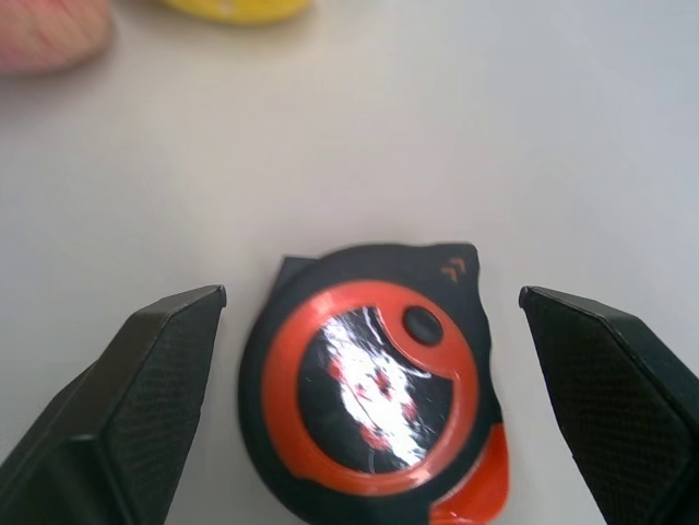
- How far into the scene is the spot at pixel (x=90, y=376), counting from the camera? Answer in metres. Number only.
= 0.061
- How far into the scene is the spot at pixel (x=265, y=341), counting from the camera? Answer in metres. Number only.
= 0.092
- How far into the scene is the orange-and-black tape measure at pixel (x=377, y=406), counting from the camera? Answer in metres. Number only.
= 0.088
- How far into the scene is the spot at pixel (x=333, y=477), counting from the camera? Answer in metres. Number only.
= 0.083
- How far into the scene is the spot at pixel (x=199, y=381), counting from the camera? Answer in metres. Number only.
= 0.081
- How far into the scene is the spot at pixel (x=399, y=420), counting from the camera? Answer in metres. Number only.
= 0.088
